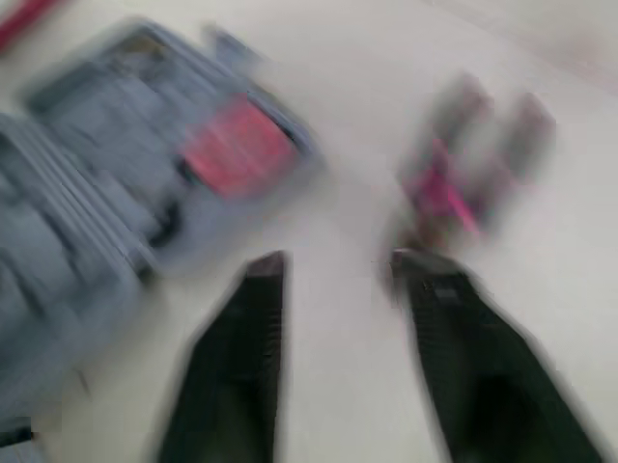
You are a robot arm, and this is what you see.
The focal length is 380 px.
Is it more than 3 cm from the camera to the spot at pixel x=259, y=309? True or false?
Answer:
true
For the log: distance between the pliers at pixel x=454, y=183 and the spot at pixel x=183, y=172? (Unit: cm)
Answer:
16
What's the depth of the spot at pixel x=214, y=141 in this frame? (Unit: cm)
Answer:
23
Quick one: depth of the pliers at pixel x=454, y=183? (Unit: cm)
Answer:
21
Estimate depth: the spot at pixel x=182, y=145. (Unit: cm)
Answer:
24
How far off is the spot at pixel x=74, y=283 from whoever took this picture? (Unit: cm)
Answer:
20
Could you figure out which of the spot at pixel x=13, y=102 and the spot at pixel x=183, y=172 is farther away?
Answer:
spot at pixel x=13, y=102
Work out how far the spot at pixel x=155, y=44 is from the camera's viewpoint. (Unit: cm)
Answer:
29
